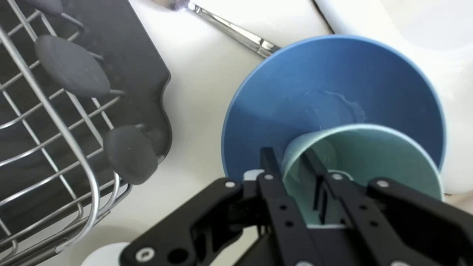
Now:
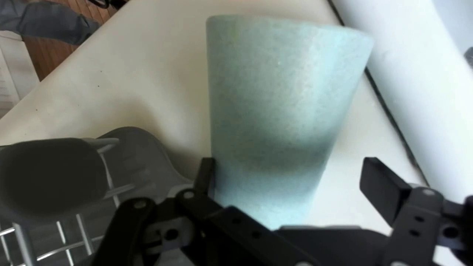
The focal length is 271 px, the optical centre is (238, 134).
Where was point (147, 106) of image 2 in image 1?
out of view
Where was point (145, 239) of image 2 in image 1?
on the gripper
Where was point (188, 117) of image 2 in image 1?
out of view
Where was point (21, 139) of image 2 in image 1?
out of view
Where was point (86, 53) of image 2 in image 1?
out of view
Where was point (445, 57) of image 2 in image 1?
out of view
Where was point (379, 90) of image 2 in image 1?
out of view
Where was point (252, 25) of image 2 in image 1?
out of view
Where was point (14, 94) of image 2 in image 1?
out of view
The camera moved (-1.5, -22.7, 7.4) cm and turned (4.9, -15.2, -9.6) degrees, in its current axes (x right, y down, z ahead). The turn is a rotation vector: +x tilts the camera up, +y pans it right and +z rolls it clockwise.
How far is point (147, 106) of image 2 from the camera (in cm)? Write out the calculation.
Match in image 1: out of view, so can't triangulate
Depth ~ 24.3 cm
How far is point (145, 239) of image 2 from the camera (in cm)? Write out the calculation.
Match in image 1: it moves with the camera, so can't triangulate
Depth ~ 9.3 cm
